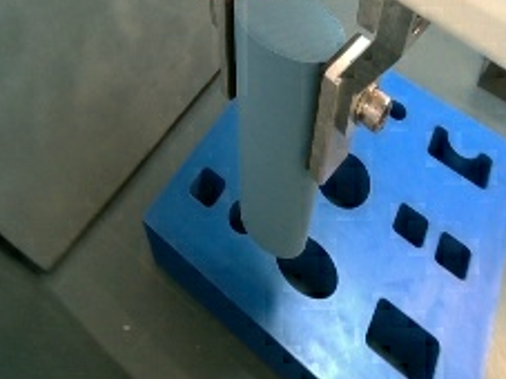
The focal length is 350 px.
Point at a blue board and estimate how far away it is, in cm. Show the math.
Location: (384, 319)
Endpoints: (276, 371), (482, 128)
Apparent span = √((482 − 276)² + (371 − 128)²) = 319 px
True span ≈ 24.4 cm
Depth = focal length × true span ÷ apparent span = 350 × 24.4 ÷ 319 = 26.8 cm
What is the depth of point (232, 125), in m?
0.295
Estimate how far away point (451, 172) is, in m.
0.288
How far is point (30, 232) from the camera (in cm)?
26.6
